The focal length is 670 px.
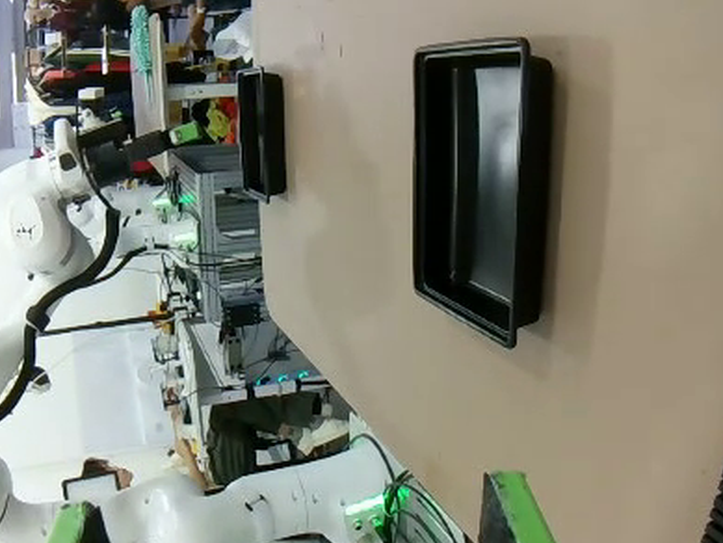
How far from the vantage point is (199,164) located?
2637 millimetres

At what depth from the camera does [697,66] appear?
11.23 inches

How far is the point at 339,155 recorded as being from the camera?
72.9 cm

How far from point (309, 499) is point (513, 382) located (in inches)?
24.56

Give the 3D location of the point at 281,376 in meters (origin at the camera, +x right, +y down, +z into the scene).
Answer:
(-0.393, 0.516, 3.273)

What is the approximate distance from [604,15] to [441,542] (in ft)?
2.541

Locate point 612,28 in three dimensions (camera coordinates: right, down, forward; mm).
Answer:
(137, -133, 335)

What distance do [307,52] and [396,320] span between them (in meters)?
0.353

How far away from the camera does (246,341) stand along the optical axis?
3.395 metres

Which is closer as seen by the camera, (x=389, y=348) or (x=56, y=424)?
(x=389, y=348)

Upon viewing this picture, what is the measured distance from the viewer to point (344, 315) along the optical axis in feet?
2.518

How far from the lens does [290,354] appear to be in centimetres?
350.3

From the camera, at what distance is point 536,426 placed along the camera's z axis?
1.455ft

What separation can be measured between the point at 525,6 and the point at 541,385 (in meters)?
0.248

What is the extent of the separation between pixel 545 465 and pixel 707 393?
0.160 meters

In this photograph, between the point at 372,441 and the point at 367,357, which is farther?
the point at 372,441

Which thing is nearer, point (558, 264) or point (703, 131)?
point (703, 131)

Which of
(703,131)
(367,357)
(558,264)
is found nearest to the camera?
(703,131)

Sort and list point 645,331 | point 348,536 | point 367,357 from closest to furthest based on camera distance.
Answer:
point 645,331, point 367,357, point 348,536

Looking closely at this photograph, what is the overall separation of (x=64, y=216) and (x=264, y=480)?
0.504 meters

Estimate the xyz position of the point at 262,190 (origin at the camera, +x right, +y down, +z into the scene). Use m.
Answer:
(-0.141, -0.118, 0.963)

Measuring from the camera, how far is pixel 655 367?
1.105ft

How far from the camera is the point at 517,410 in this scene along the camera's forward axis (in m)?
0.465
